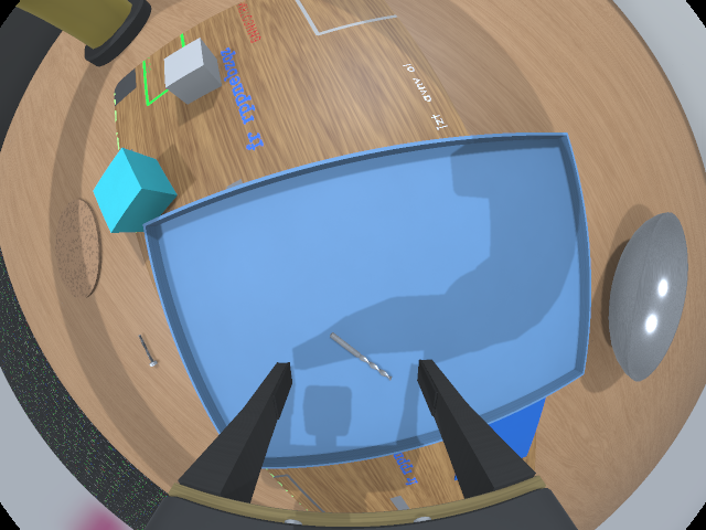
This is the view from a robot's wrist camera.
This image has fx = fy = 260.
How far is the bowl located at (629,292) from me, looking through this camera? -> 12.0 cm
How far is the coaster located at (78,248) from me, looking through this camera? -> 14.8 cm
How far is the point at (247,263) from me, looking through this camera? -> 15.4 cm
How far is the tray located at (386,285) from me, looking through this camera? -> 15.7 cm
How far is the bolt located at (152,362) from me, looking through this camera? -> 15.9 cm
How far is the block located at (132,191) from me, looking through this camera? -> 11.2 cm
